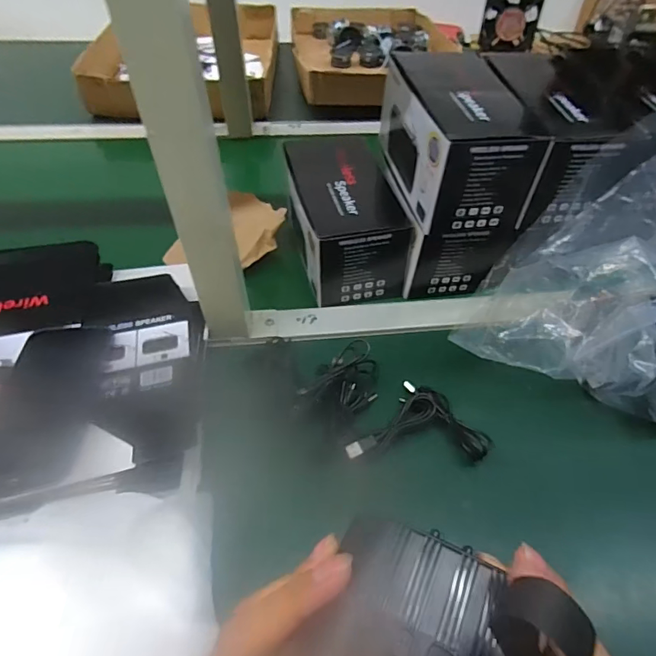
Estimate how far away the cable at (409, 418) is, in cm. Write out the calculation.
Edge pixels: (346, 444), (490, 450)
Physical size ≈ 13.3 cm
Size in the image = √((490 − 346)² + (450 − 444)²) = 144 px
Focal length ≈ 470 px
Depth = focal length × physical size ÷ size in the image = 470 × 13.3 ÷ 144 = 43.4 cm
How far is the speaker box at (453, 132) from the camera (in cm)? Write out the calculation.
Edge pixels: (463, 52), (463, 233)
Physical size ≈ 19.4 cm
Size in the image = 233 − 52 = 181 px
Depth = focal length × physical size ÷ size in the image = 470 × 19.4 ÷ 181 = 50.4 cm
